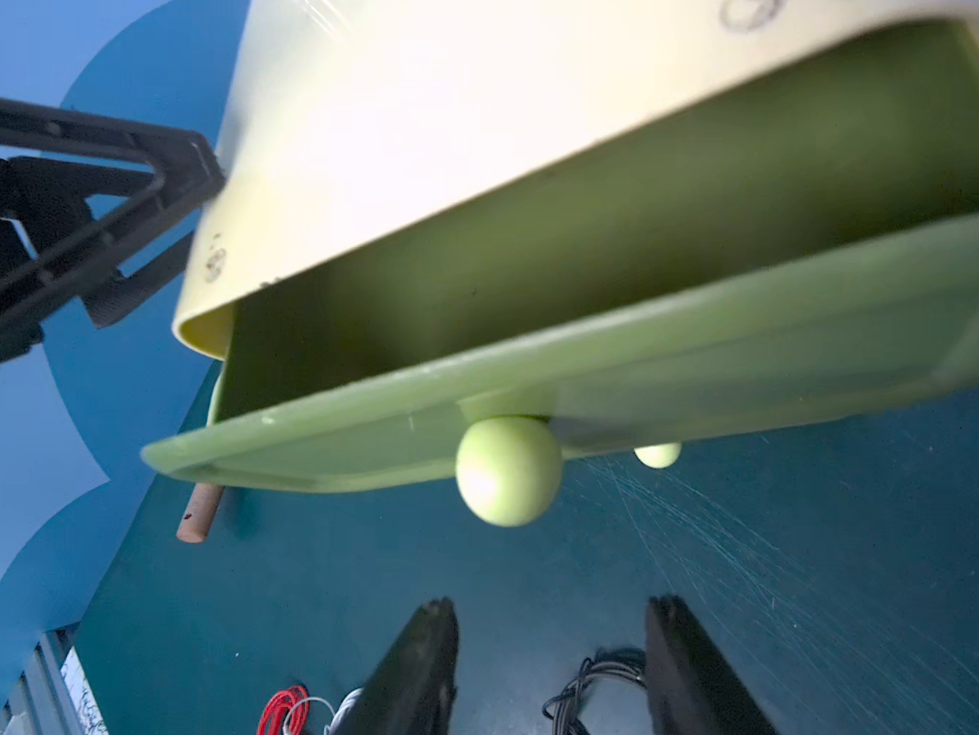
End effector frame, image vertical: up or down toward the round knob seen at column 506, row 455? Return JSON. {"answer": "up"}
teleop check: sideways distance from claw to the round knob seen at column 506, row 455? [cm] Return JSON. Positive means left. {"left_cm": 0.7}
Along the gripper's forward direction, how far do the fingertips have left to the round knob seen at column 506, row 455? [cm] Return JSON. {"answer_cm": 1.4}
